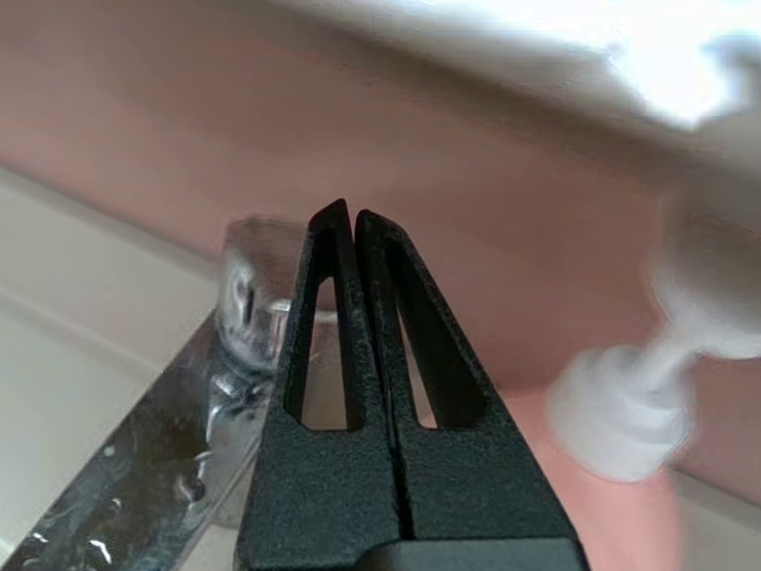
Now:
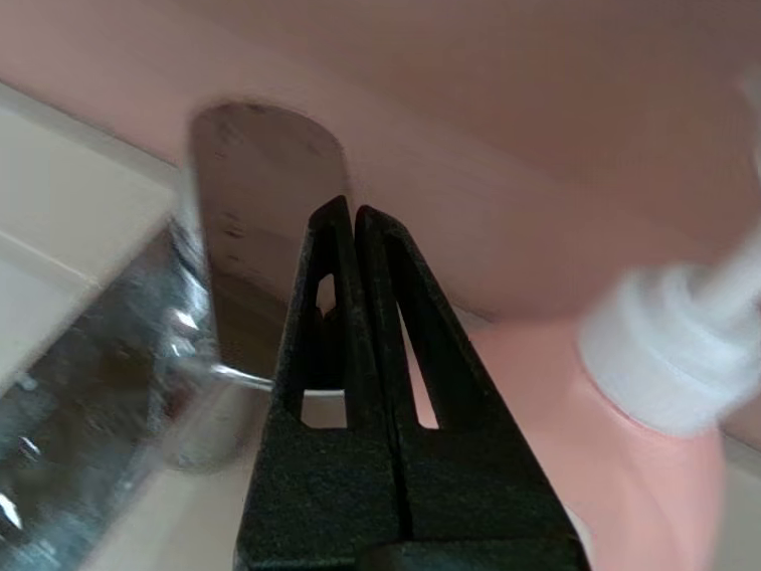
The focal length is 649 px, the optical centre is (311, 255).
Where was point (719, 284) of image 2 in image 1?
[644, 362]
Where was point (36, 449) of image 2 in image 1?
[119, 504]
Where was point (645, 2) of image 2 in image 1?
[590, 132]
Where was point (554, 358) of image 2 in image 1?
[527, 422]
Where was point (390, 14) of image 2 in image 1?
[389, 141]
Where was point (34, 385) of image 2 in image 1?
[112, 452]
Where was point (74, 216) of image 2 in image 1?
[129, 304]
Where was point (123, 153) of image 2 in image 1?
[171, 251]
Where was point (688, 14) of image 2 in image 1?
[624, 141]
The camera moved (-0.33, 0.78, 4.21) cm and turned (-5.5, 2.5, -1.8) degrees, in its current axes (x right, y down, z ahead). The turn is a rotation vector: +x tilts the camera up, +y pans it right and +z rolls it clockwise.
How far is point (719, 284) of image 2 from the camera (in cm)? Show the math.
Match in image 1: (644, 362)
Lens distortion: small
Corrected for the turn = (644, 362) rotated by (5.5, -2.5, 1.8) degrees = (603, 307)
Shift in x = 603 - 719 = -116 px
Pixels from centre = 603 - 311 = 292 px
Depth = (focal length · move right - pixels from centre · move ahead) / shift = (649 · (-0.33) - 292 · 4.21) / (-116) = (-214.17 - 1229.32) / (-116) = -1443.49 / (-116) = 12.4 cm
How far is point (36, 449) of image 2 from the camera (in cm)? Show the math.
Match in image 1: (119, 504)
Lens distortion: small
Corrected for the turn = (119, 504) rotated by (5.5, -2.5, 1.8) degrees = (88, 431)
Shift in x = 88 - 36 = 52 px
Pixels from centre = 88 - 311 = -223 px
Depth = (focal length · move right - pixels from centre · move ahead) / shift = (649 · (-0.33) - (-223) · 4.21) / 52 = (-214.17 - (-938.83)) / 52 = 724.66 / 52 = 13.9 cm
